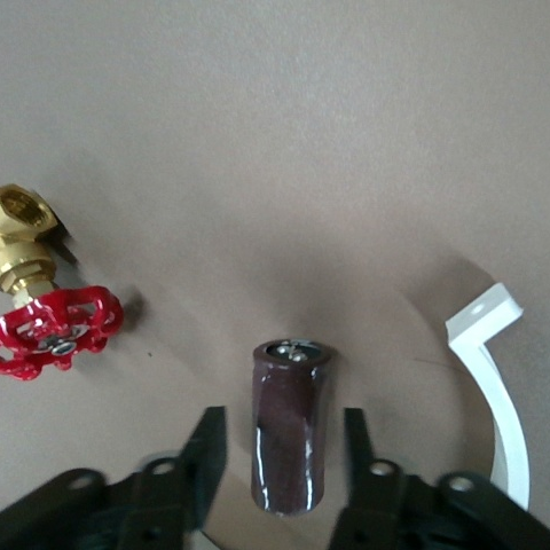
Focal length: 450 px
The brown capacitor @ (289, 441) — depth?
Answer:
16.1 centimeters
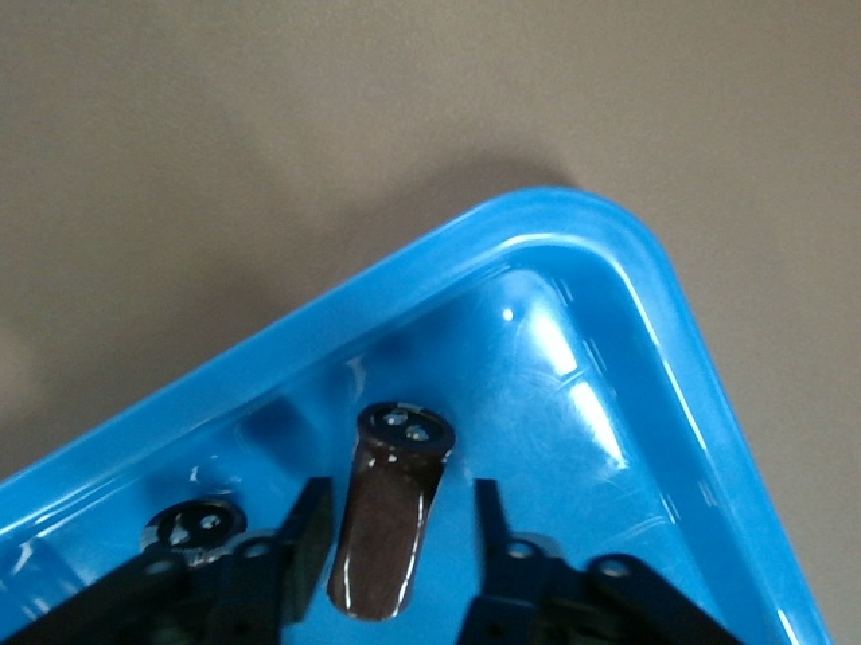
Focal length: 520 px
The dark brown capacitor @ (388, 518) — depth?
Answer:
14.4 centimeters
